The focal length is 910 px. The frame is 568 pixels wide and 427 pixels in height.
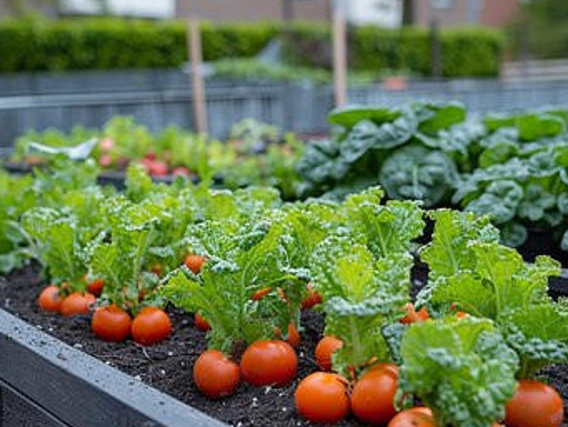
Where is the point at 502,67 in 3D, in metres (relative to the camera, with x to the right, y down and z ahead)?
(5.99, -4.00, 24.99)

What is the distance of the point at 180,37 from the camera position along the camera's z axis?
56.9ft

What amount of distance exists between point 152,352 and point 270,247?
22.5 inches

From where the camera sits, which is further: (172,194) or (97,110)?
(97,110)

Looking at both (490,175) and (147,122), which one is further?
(147,122)

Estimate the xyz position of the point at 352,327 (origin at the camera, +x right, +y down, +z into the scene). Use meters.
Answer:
(0.15, 0.26, 2.04)

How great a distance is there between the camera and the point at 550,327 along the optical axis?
196cm

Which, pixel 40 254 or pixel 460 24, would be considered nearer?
pixel 40 254

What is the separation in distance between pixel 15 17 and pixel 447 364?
56.0 feet

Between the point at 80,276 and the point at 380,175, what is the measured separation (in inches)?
56.3

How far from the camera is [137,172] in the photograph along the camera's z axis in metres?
3.74

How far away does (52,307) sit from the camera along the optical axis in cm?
309

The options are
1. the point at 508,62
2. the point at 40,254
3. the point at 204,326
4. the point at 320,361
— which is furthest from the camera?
the point at 508,62

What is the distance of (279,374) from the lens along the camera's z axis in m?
2.31

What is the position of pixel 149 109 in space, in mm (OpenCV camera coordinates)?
(-1354, -1045, 9149)

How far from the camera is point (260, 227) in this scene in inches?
92.8

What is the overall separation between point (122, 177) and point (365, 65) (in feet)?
48.9

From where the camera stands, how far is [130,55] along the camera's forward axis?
16.9 meters

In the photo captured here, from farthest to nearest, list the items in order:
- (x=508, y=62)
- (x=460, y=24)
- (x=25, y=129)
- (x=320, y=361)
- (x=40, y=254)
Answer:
(x=460, y=24) > (x=508, y=62) > (x=25, y=129) > (x=40, y=254) > (x=320, y=361)

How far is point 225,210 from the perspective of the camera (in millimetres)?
3028

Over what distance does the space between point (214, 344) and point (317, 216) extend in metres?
0.46

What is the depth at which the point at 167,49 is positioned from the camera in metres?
17.2

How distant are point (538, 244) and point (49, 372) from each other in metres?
2.09
